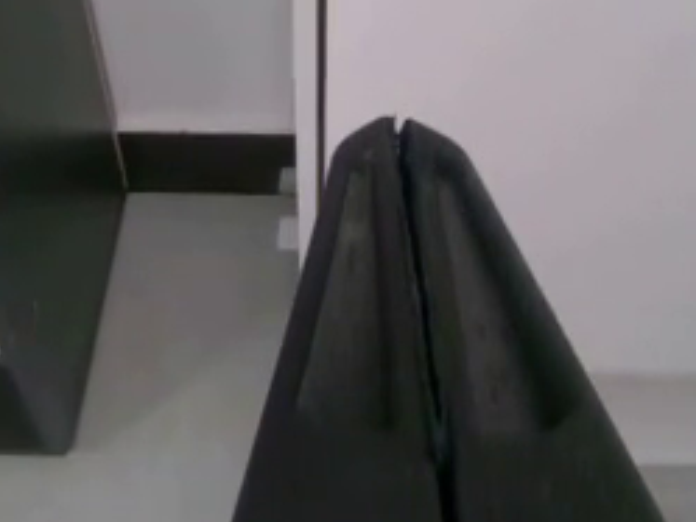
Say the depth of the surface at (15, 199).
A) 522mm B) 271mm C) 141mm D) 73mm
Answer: A) 522mm
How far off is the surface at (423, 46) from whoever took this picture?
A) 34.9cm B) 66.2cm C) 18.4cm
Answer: A) 34.9cm
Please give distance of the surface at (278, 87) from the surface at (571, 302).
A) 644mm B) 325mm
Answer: B) 325mm
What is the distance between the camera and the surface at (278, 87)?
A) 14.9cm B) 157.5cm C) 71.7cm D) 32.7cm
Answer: C) 71.7cm
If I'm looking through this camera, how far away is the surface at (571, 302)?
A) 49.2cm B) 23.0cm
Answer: A) 49.2cm
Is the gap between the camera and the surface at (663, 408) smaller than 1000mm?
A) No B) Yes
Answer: B) Yes
